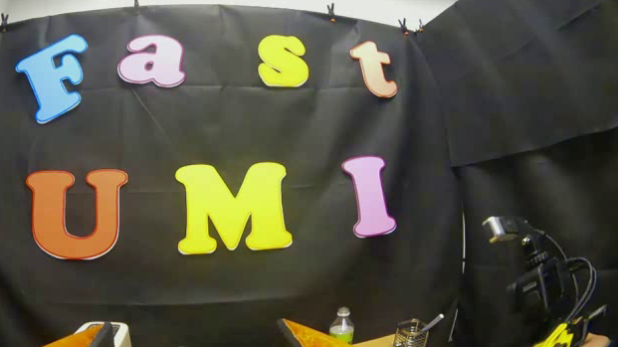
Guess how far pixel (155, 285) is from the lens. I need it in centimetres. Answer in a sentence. The distance between the lens and pixel (155, 285) is 76.6 centimetres.
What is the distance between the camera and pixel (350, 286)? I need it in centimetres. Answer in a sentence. From the viewpoint of this photo, pixel (350, 286) is 96.2 centimetres away.
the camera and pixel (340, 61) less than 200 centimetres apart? yes
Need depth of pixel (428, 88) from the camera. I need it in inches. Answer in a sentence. In this image, the depth of pixel (428, 88) is roughly 48.8 inches.
